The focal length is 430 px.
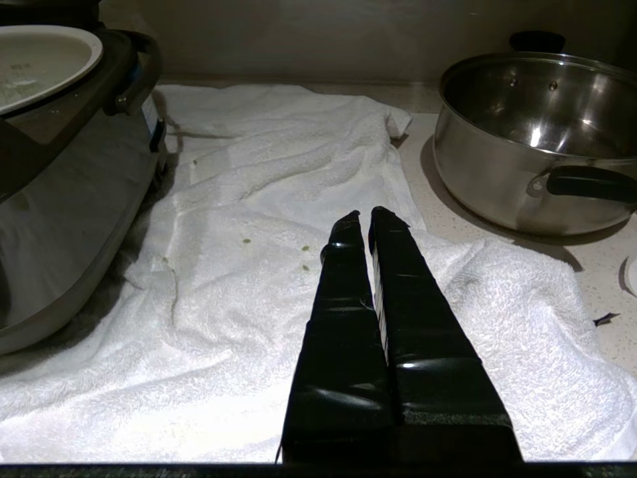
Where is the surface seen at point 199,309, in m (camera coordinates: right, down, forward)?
(-0.106, 0.062, 0.387)

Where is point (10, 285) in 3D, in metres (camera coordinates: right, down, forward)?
(-0.209, 0.031, 0.301)

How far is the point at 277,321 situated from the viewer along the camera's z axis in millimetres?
378

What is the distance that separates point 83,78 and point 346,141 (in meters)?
0.293

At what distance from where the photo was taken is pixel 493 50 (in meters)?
0.623

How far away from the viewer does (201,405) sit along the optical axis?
0.326 m

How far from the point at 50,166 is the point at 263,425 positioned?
0.234 meters

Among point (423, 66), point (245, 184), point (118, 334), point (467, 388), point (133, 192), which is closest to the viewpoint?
point (467, 388)

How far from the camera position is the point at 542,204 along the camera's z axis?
0.413m

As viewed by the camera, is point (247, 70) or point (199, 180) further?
point (247, 70)

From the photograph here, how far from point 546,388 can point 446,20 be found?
52.5cm

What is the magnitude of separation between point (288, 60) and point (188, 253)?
38.4 cm

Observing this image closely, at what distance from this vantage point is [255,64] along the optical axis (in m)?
0.682

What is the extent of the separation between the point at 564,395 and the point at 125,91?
1.390 ft

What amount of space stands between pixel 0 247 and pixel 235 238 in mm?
205

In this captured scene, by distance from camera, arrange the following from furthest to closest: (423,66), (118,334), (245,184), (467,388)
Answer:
(423,66), (245,184), (118,334), (467,388)

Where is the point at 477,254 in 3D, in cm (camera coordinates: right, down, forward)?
(12.9, 1.3, 34.6)

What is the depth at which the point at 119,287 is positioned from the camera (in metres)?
0.412

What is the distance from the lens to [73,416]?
1.065 feet

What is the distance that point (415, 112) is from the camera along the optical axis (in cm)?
64.1

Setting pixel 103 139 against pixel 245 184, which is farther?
pixel 245 184

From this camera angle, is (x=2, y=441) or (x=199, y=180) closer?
(x=2, y=441)

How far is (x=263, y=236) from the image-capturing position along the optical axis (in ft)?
1.485
